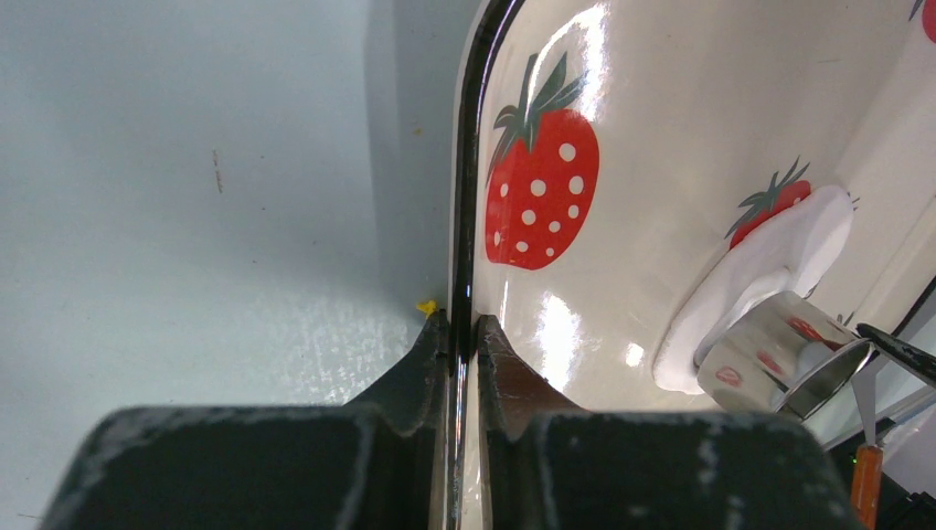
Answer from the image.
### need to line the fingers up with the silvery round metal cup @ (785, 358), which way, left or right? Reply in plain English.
The side of the gripper that the silvery round metal cup @ (785, 358) is on is the right.

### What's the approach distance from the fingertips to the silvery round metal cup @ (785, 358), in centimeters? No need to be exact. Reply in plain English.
The forward distance from the fingertips along the approach axis to the silvery round metal cup @ (785, 358) is 2 cm.

